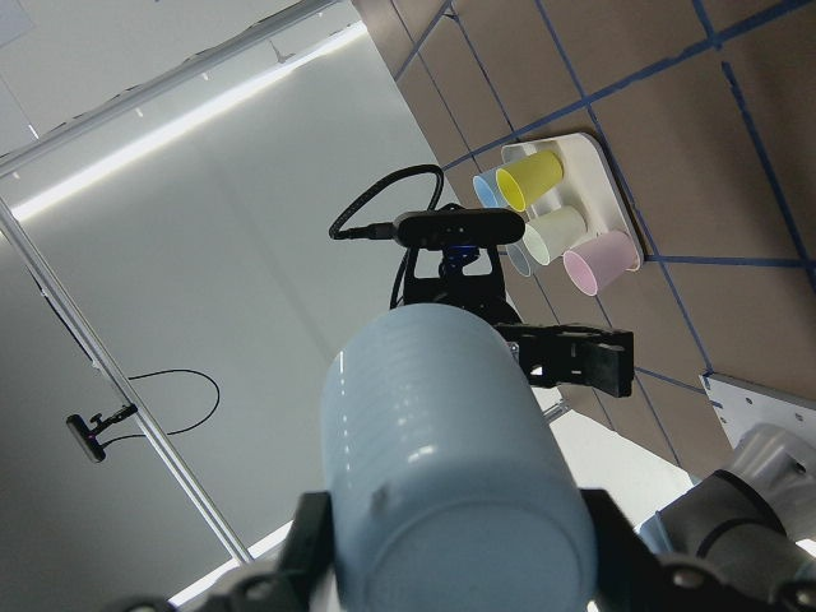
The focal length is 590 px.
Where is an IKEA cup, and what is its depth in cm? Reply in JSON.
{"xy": [596, 262], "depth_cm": 84.2}
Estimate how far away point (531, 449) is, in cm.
12.9
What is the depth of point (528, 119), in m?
0.94
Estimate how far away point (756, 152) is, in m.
0.57
